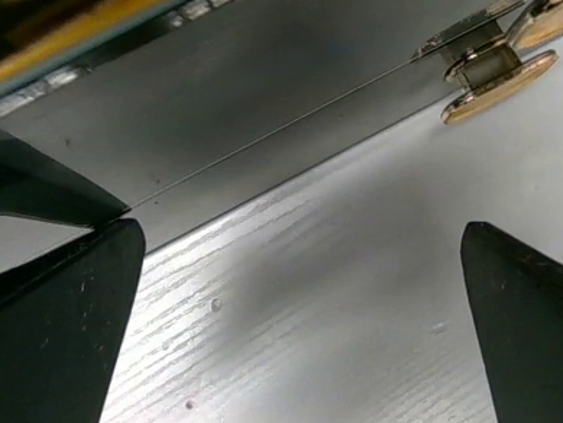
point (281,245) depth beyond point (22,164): 12.1 centimetres.
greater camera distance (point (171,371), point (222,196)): Point (171,371).
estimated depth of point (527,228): 20.3 centimetres.
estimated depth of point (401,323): 20.7 centimetres.
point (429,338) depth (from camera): 20.6 centimetres.
